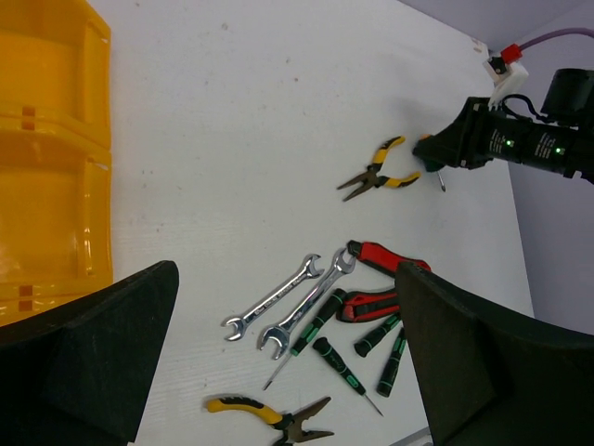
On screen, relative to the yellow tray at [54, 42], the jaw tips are lower.
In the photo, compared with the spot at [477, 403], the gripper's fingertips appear higher.
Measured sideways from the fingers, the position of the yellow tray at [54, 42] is 211 mm left.
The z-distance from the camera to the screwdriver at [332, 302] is 438 mm.
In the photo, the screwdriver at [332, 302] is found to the right of the gripper.
